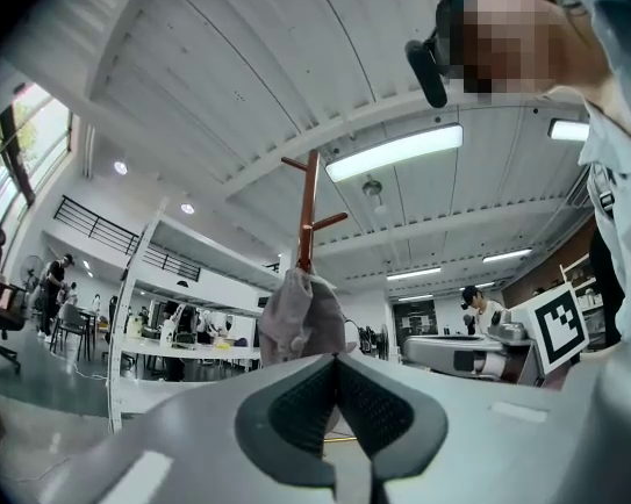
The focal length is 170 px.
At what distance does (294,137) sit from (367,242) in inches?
77.77

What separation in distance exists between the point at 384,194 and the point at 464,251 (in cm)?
275.7

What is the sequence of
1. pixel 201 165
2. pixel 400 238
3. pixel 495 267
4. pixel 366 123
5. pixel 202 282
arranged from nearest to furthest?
pixel 366 123 < pixel 201 165 < pixel 400 238 < pixel 495 267 < pixel 202 282

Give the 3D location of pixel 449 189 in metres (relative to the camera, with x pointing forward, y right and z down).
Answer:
(1.910, 1.751, -0.871)

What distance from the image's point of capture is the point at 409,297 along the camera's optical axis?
3.944 metres

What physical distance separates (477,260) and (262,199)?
4.894m

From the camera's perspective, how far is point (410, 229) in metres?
2.629

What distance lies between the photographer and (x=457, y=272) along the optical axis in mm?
3720

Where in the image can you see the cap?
[300, 314]

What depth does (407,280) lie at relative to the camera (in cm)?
392.4

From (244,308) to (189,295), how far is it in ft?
1.683

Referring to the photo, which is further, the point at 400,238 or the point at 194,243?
the point at 400,238

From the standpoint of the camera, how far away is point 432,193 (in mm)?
2024

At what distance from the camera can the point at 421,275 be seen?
12.432 ft

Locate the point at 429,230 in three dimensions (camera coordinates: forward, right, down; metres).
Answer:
(2.493, 1.824, -0.378)

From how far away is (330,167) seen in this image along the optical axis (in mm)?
1478

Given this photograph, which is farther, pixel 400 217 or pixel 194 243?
pixel 400 217

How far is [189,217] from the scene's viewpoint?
14.991ft
